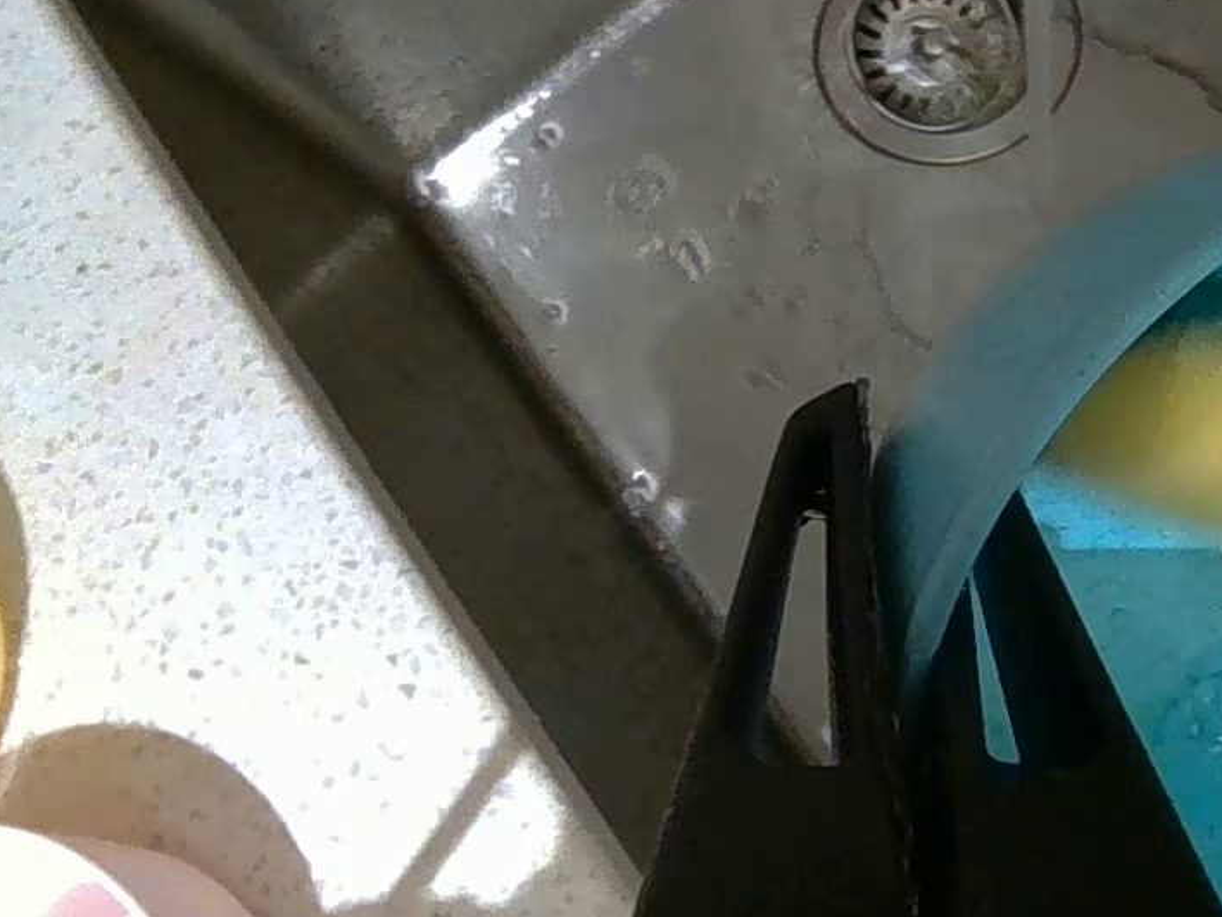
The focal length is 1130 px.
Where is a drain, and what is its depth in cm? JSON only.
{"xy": [915, 37], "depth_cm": 46.6}
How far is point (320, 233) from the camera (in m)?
0.35
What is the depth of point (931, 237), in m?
0.45
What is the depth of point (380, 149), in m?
0.45
